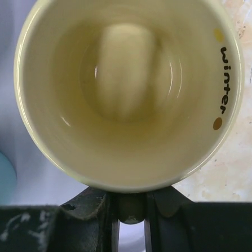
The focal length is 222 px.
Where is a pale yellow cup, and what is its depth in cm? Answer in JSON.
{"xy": [127, 84], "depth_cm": 14.4}
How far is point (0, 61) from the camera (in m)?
0.163
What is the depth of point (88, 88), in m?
0.140
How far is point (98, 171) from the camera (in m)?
0.100
